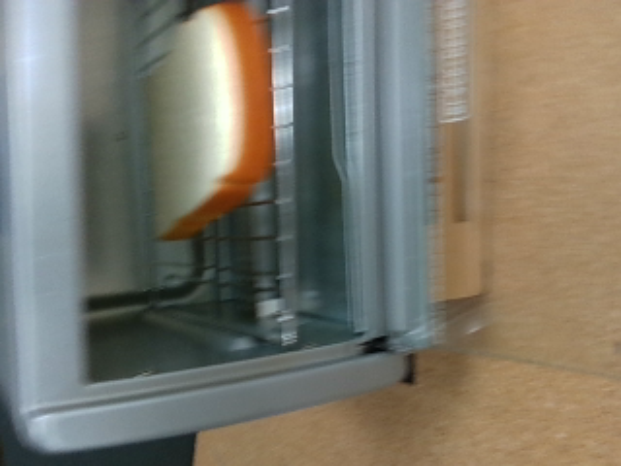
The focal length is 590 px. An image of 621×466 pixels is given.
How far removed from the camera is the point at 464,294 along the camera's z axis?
350mm

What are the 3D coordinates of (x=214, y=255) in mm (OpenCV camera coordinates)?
(-89, 20, 496)

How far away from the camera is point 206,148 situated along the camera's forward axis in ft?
1.003

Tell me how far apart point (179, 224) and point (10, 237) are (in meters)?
0.106

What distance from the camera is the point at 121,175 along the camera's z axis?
1.532 feet

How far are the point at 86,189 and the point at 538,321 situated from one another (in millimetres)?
335

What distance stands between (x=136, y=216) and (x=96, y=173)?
0.145ft

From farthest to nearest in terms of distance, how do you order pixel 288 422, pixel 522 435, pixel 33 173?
1. pixel 288 422
2. pixel 522 435
3. pixel 33 173

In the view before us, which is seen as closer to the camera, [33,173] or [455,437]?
[33,173]

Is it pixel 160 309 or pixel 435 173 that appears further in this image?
pixel 160 309

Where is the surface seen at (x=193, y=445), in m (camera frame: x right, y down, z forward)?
(-0.167, 0.279, 0.781)

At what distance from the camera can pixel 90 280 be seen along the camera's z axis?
456mm

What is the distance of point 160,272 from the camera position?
47.9cm

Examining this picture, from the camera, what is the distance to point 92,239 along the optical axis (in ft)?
1.503

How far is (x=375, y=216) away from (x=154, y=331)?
16.6 centimetres

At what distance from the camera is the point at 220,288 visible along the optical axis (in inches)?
19.42

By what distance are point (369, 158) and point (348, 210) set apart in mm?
31

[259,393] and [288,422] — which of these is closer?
[259,393]

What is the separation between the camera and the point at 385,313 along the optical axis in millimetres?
317

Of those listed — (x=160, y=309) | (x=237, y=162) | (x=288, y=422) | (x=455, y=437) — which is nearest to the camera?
(x=237, y=162)

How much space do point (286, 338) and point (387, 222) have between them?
81 millimetres

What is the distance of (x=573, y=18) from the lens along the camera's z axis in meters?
0.302

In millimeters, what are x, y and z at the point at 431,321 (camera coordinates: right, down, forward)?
(56, 45, 300)
